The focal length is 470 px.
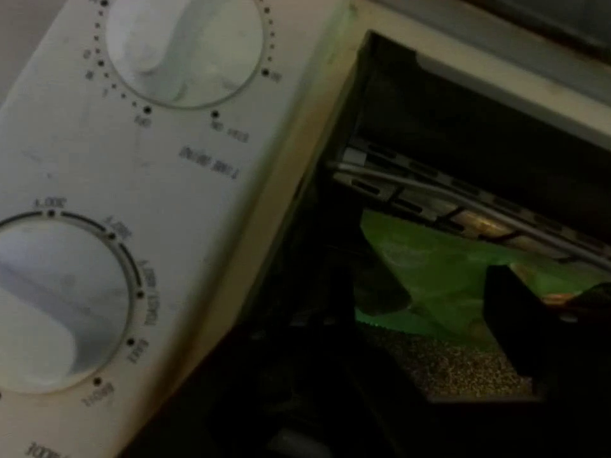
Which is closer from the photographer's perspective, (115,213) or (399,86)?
(115,213)

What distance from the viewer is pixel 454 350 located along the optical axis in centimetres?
34.1

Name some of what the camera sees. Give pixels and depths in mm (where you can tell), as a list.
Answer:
- green packet (429,261): 164 mm
- wire rack (474,204)

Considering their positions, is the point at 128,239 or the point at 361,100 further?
the point at 361,100

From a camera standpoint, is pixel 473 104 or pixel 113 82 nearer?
pixel 113 82

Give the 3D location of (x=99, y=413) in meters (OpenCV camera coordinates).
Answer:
(-0.048, 0.043, 0.112)

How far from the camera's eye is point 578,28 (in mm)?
133

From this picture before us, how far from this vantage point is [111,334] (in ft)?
0.37

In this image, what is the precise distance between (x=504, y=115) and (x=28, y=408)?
0.17 m

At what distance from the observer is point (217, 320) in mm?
125

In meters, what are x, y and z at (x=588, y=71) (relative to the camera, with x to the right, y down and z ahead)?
(0.080, -0.045, 0.128)

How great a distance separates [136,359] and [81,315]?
0.02 metres

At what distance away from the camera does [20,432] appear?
110mm

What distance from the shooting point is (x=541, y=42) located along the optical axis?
0.13 m

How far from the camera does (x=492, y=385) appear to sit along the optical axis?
0.34 meters

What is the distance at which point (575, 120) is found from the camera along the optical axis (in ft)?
0.43

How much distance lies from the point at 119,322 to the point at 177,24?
0.239ft
